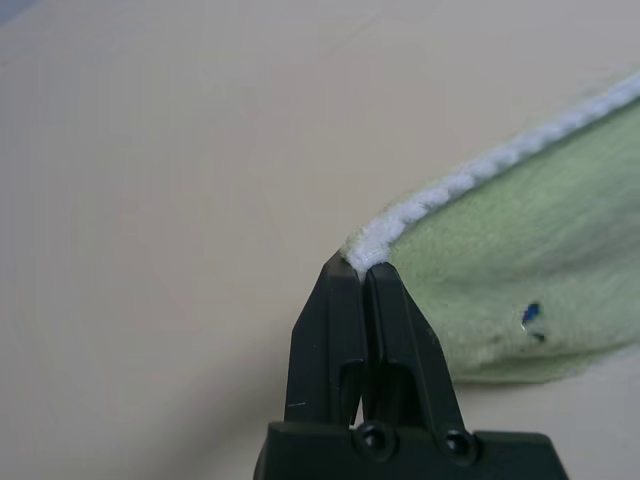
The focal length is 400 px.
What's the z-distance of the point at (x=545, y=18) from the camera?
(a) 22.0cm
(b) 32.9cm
(b)
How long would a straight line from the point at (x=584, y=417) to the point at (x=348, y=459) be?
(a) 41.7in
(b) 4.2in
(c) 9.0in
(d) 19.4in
(c)
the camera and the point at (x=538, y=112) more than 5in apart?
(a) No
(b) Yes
(b)
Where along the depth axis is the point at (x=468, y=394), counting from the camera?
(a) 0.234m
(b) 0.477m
(a)
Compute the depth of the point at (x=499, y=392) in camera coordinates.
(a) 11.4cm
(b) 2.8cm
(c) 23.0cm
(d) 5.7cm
(c)
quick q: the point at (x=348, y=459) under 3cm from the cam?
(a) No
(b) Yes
(a)
